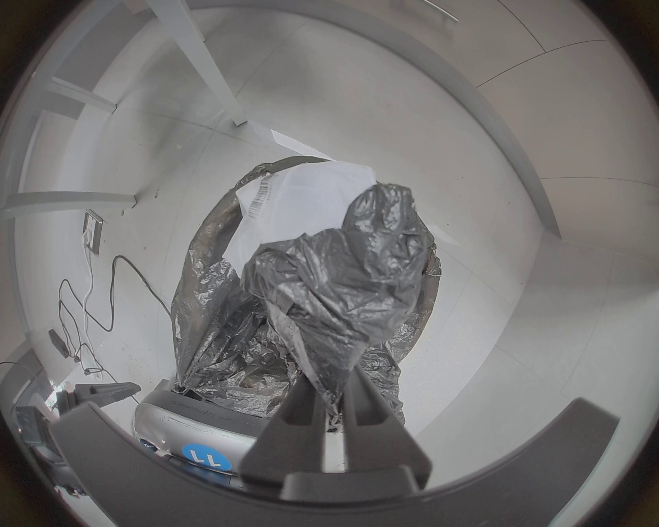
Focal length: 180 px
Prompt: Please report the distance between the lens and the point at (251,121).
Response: 0.297 meters.

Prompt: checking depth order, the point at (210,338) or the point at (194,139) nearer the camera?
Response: The point at (210,338).

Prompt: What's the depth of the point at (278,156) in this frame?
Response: 0.323 meters.

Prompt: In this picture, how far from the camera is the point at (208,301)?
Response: 0.110 meters.

